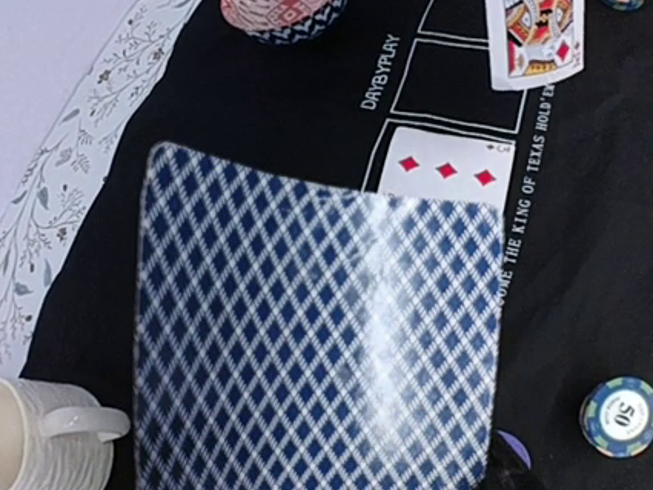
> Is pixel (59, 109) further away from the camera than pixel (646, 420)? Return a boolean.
true
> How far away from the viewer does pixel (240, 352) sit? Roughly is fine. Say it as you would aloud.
seven centimetres
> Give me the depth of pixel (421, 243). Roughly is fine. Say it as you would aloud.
eight centimetres
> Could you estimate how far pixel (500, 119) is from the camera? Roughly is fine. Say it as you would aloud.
thirty-four centimetres
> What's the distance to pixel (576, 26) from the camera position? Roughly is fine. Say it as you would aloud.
twenty-five centimetres
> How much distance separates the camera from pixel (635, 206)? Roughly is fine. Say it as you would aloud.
twenty-nine centimetres
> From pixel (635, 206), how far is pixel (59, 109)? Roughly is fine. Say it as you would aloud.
fifty-seven centimetres
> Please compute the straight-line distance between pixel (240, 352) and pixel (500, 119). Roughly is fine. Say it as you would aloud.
thirty-two centimetres
